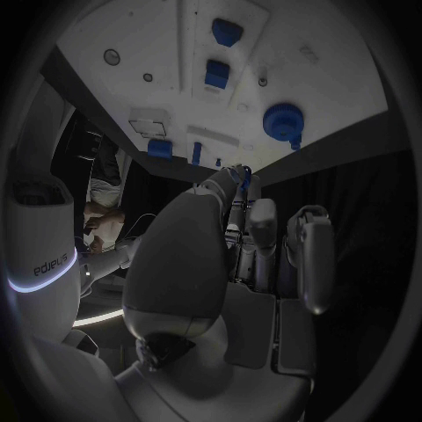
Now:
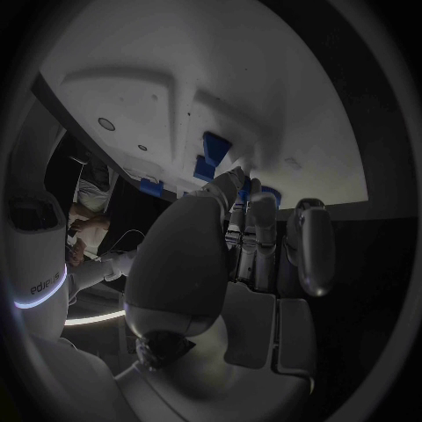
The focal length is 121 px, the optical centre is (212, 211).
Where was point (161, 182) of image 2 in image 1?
[170, 142]
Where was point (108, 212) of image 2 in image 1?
[122, 205]
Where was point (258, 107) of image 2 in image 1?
out of view
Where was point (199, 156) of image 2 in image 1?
[209, 62]
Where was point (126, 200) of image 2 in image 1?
[138, 192]
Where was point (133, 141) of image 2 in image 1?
[138, 71]
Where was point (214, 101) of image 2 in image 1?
out of view
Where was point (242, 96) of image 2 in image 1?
out of view
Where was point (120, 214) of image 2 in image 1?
[133, 206]
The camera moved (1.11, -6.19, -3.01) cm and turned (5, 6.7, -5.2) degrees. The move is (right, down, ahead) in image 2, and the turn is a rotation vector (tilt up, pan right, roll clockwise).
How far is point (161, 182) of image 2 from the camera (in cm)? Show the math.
Match in image 1: (170, 142)
Lens distortion: too large to triangulate
Depth ~ 29.3 cm
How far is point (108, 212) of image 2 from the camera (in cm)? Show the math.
Match in image 1: (122, 205)
Lens distortion: too large to triangulate
Depth ~ 122.5 cm
